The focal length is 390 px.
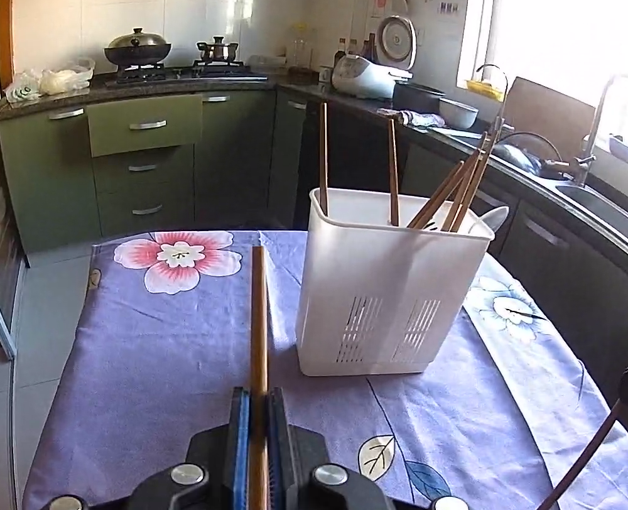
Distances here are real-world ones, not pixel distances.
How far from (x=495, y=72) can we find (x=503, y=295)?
1.366 m

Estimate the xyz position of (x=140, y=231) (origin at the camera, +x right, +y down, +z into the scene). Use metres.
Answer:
(-0.838, -0.132, 1.757)

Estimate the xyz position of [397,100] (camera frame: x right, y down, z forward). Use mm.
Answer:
(332, -592, 1379)

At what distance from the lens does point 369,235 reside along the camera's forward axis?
0.261 meters

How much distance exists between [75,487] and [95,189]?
63.23 inches

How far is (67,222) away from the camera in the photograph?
4.989 feet

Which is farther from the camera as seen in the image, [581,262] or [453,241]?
[581,262]

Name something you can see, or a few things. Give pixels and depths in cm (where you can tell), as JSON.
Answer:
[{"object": "white plastic utensil holder", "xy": [384, 284], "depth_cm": 28.8}, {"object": "stove", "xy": [158, 63], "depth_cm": 161.6}, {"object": "purple flowered tablecloth", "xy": [146, 347], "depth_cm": 33.5}, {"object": "light wooden chopstick", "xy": [257, 321]}]

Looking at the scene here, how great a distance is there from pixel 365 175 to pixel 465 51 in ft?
2.664

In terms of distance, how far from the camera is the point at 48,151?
1.300 meters

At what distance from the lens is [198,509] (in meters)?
0.065

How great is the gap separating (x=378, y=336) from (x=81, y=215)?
5.501ft

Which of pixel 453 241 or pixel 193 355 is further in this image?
pixel 193 355

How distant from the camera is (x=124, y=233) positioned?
1.712 meters

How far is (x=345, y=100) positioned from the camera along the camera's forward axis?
4.555 feet

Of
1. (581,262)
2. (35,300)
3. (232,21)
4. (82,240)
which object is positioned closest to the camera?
(581,262)

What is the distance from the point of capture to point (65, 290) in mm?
1420

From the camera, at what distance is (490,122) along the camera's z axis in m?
1.420
